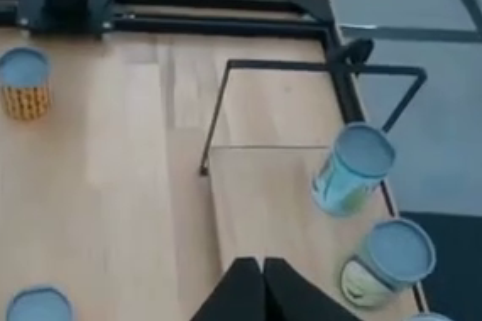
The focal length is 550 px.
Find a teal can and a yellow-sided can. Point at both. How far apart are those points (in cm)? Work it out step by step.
Teal can: at (350, 174), depth ~ 54.2 cm
Yellow-sided can: at (21, 66), depth ~ 63.0 cm
Offset in the image plane ~ 37.8 cm
Depth offset = 63.0 - 54.2 = 8.8 cm
Distance = sqrt(offset in the image plane**2 + depth offset**2) = sqrt(37.8**2 + 8.8**2) = 38.8 cm
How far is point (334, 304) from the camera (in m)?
0.08
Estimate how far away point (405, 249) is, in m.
0.50
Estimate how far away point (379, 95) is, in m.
2.00
